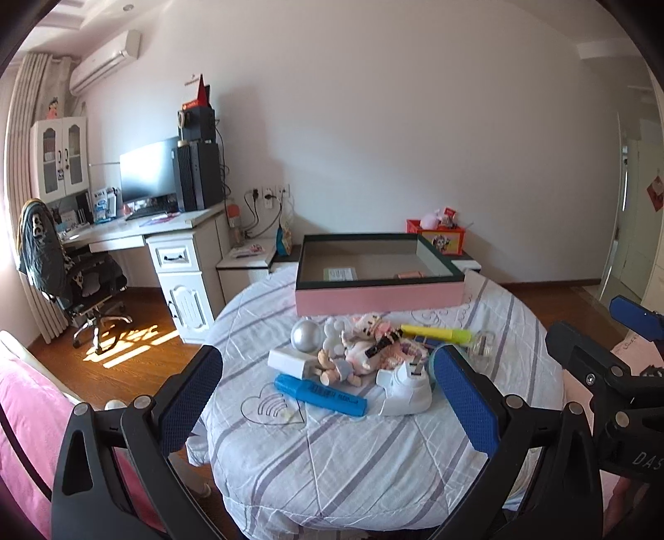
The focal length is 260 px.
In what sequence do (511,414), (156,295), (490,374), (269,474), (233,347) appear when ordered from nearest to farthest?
(511,414), (269,474), (490,374), (233,347), (156,295)

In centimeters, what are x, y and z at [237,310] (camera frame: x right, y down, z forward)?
(-15.1, 6.3, 41.3)

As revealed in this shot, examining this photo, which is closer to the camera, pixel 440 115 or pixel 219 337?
pixel 219 337

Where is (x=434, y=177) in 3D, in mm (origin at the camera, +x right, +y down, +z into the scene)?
(687, -607, 1439)

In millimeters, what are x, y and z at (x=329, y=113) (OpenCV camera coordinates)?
(20, -946, 1302)

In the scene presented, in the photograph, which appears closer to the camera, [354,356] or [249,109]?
[354,356]

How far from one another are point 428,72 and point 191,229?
5.493 ft

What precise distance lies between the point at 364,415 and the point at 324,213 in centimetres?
142.0

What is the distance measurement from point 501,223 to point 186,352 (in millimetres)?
2268

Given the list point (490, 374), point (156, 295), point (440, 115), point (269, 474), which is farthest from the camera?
point (156, 295)

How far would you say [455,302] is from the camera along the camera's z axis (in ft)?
1.310

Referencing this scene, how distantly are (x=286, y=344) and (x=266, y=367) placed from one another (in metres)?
0.049

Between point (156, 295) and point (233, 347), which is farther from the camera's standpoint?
point (156, 295)

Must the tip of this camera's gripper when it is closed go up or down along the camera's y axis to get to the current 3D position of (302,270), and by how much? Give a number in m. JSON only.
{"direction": "up", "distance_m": 0.040}

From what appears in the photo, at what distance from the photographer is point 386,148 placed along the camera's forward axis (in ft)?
4.536

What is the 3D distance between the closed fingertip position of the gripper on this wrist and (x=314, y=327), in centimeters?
18.6

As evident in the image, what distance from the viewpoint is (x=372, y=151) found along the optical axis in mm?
1391

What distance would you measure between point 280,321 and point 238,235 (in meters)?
1.241

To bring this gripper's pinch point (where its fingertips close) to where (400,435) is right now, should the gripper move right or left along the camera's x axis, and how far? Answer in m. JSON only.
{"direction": "right", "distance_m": 0.072}

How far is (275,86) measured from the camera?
1.225m

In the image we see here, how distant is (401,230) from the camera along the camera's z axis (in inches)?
62.55

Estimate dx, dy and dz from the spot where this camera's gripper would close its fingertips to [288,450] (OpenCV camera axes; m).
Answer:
(-0.035, 0.129, 0.063)

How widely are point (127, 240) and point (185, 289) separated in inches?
17.22

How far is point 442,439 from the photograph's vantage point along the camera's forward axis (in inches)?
7.48

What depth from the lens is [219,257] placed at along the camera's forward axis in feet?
4.392

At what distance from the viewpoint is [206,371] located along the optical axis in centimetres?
8.8

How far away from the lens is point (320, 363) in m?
0.263
